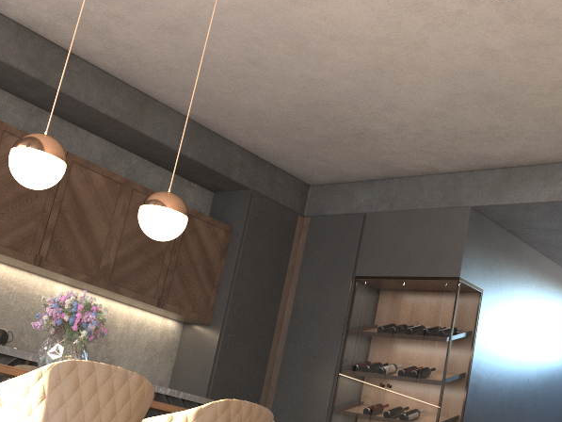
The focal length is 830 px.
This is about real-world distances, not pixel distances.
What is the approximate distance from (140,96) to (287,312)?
2302 millimetres

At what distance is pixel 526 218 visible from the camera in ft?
21.0

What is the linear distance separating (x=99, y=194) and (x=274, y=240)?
174cm

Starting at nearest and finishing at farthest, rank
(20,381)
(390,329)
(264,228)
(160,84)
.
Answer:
(20,381)
(160,84)
(390,329)
(264,228)

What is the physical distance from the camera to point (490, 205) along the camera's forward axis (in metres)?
6.30

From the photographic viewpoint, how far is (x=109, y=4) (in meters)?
5.10

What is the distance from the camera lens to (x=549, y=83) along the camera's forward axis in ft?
16.3

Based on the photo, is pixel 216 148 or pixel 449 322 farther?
pixel 216 148

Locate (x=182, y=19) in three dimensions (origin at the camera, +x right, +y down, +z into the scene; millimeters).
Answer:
(-604, -1166, 5104)

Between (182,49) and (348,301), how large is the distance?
258cm

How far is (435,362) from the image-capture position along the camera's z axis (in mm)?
6150

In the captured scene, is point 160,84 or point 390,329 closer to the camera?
point 160,84

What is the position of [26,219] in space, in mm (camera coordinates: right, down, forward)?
(-1767, 56, 5734)

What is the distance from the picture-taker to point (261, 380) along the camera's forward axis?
23.2 feet

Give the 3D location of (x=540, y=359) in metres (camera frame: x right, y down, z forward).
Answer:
(2.22, 1.27, 7.11)

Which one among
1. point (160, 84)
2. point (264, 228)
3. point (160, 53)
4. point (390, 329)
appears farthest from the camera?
point (264, 228)

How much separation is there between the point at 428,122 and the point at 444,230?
40.8 inches

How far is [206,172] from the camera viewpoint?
694 cm

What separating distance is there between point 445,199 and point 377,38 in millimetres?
2093

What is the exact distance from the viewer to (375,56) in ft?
16.6

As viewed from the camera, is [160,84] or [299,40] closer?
[299,40]

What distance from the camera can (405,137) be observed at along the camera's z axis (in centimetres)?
617

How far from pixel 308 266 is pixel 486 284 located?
1579 mm
